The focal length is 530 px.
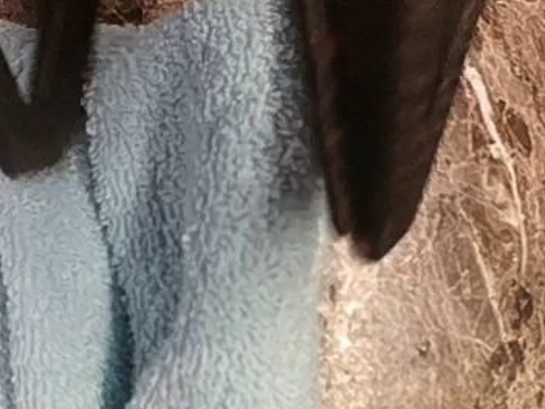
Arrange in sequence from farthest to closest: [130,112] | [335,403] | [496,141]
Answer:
[496,141], [335,403], [130,112]

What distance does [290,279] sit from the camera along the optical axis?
0.275ft

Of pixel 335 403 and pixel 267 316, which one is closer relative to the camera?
pixel 267 316

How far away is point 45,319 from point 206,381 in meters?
0.039

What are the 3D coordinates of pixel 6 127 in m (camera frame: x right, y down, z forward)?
(-0.053, -0.016, 0.096)

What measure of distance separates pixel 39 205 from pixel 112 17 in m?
0.061

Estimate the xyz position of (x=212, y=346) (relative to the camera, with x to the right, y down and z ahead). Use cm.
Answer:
(-0.9, 2.2, 8.2)

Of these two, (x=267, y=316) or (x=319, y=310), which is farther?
(x=319, y=310)

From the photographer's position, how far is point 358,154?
0.216ft

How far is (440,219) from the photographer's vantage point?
14.5cm

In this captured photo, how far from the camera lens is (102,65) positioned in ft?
0.356

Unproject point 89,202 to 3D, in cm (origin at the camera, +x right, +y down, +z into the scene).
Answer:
(-3.8, -0.1, 10.6)

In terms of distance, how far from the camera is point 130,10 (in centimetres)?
13.7

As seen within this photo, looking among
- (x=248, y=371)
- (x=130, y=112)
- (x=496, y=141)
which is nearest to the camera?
(x=248, y=371)

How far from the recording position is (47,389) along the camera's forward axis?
9.4 centimetres

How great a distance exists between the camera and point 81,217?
105 millimetres

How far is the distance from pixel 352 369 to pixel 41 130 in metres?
0.092

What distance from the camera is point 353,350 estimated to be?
130 mm

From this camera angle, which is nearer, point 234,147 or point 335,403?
point 234,147

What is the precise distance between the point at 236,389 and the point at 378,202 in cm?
3.7

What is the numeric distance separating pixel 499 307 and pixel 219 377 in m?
0.098

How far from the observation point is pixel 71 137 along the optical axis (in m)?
0.107

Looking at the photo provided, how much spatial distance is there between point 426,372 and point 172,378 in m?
0.078
